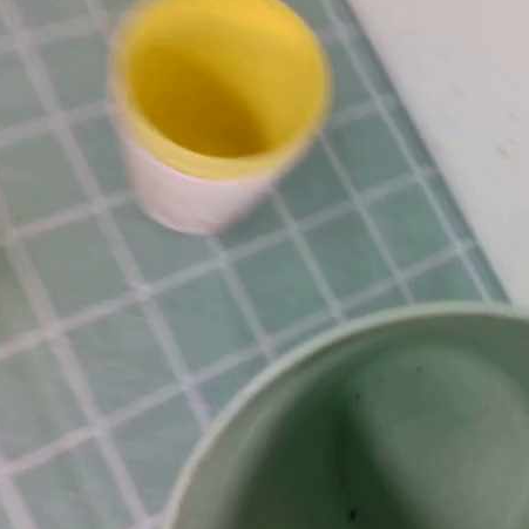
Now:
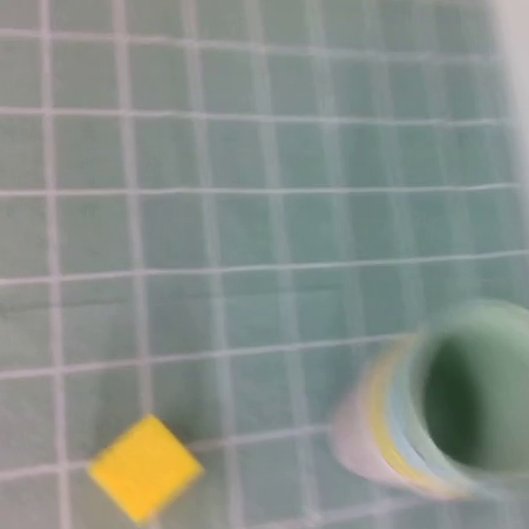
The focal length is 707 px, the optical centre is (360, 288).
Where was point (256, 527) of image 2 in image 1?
[75, 316]
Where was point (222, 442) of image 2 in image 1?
[3, 240]
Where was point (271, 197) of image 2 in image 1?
out of view
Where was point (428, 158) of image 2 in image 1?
out of view
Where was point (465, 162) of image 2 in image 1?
out of view
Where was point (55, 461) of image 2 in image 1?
out of view
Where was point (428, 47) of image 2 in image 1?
out of view
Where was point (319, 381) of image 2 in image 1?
[100, 144]
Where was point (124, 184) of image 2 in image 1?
out of view
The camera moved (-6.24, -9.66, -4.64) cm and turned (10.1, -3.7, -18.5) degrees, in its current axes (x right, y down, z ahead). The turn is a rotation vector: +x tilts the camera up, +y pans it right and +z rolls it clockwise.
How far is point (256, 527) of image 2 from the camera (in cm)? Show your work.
Match in image 1: (75, 316)
Lens distortion: small
With the camera's turn undone = (75, 316) rotated by (-10.1, 3.7, 18.5) degrees = (109, 354)
Disparity in y = 354 - 527 = -173 px
Pixels from centre = 354 - 288 = 66 px
Depth = (focal length * move down - pixels from centre * move ahead) / disparity = (707 * (-9.66) - 66 * (-4.64)) / (-173) = (-6829.62 - (-306.24)) / (-173) = -6523.38 / (-173) = 37.7 cm
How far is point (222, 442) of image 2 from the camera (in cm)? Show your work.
Match in image 1: (3, 240)
Lens distortion: small
With the camera's turn undone = (3, 240) rotated by (-10.1, 3.7, 18.5) degrees = (74, 263)
Disparity in y = 263 - 442 = -179 px
Pixels from centre = 263 - 288 = -25 px
Depth = (focal length * move down - pixels from centre * move ahead) / disparity = (707 * (-9.66) - (-25) * (-4.64)) / (-179) = (-6829.62 - 116) / (-179) = -6945.62 / (-179) = 38.8 cm
